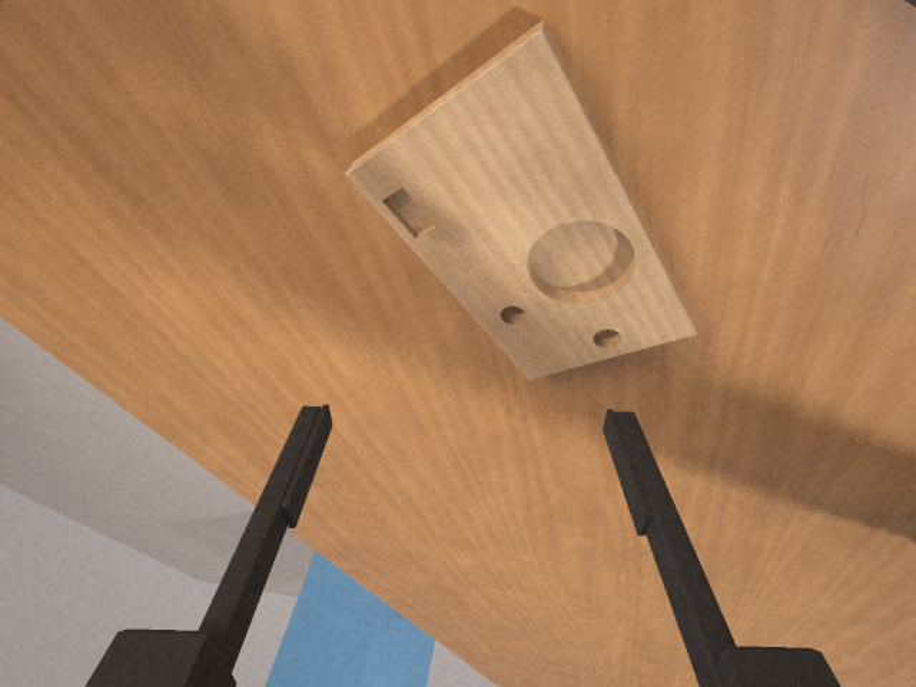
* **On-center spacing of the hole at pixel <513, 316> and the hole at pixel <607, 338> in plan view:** 0.044 m
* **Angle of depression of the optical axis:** 40 degrees
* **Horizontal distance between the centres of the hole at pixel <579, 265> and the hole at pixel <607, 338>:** 0.044 m
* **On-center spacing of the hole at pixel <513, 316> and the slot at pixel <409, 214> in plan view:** 0.066 m
